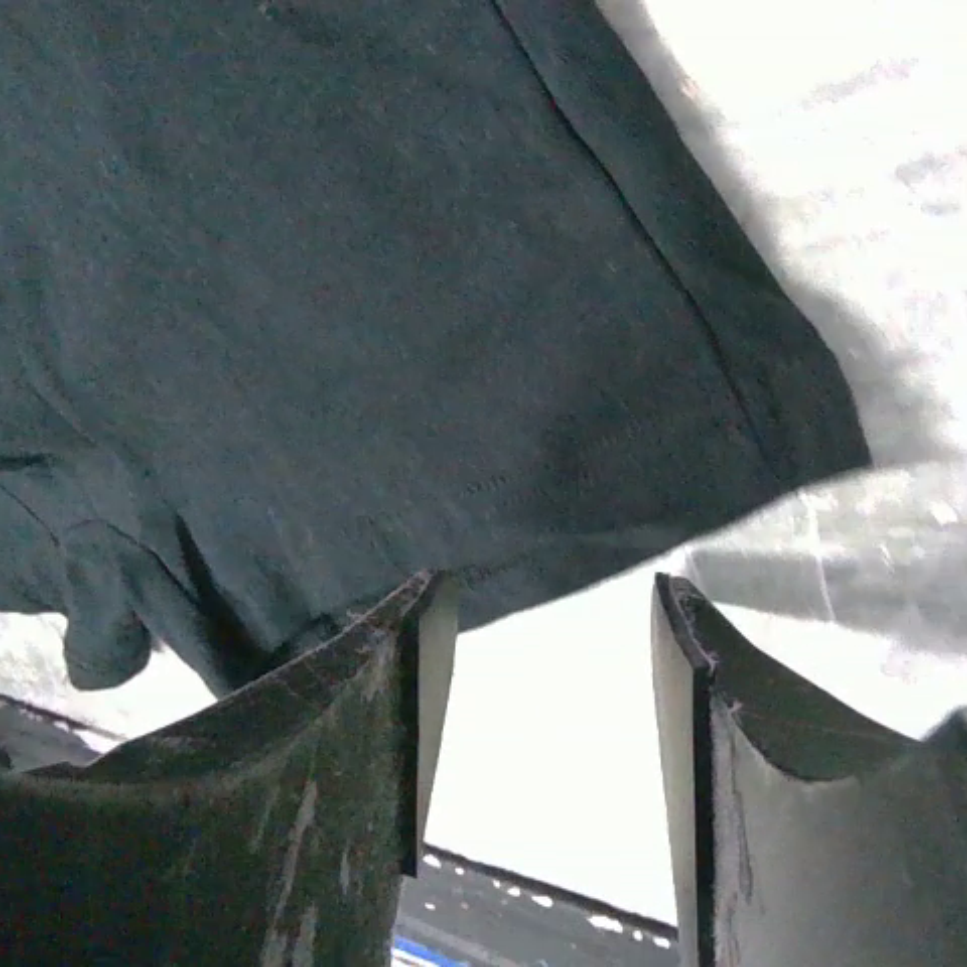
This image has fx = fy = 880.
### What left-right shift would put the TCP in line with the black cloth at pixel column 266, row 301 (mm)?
left: 53

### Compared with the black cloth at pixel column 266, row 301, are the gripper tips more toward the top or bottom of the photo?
bottom

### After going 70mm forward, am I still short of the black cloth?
no

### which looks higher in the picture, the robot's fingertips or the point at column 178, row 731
the robot's fingertips

